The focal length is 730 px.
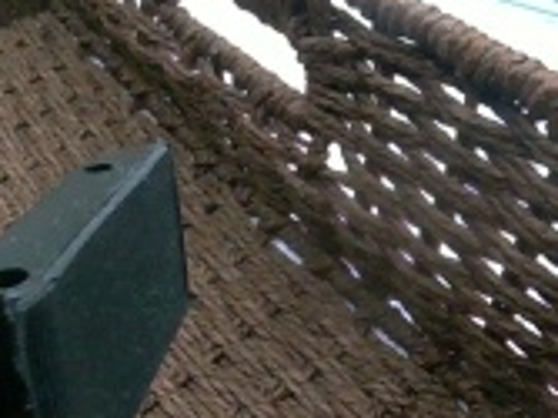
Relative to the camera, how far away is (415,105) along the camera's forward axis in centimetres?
17.7

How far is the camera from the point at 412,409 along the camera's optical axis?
21.2 cm

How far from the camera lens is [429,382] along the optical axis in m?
0.219

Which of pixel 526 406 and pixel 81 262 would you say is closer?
pixel 81 262

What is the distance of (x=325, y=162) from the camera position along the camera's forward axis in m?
0.218

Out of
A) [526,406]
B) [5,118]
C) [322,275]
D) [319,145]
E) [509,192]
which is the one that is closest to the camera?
[509,192]

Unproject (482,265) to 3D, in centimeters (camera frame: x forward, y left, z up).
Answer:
(17.5, -5.1, -1.4)

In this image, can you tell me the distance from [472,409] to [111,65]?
22.5 centimetres

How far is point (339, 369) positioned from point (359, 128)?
0.252 feet

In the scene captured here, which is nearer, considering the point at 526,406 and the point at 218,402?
the point at 526,406

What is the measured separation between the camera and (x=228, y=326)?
0.243m

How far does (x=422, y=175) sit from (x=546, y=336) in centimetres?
5.1

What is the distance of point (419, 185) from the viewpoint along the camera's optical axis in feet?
0.608

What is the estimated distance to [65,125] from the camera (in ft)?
1.062

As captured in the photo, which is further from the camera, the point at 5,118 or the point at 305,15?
the point at 5,118

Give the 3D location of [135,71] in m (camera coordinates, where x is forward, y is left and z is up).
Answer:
(0.330, 0.059, 0.058)

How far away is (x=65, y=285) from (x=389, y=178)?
0.130 meters

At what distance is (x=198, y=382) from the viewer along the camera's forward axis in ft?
0.753

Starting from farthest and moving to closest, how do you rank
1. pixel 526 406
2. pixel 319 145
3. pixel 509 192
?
1. pixel 319 145
2. pixel 526 406
3. pixel 509 192

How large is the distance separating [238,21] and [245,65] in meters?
0.151

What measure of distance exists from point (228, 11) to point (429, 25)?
0.250 m

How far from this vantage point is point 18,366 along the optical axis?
7.4 centimetres

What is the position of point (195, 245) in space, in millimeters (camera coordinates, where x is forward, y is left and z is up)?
(270, 29, -13)
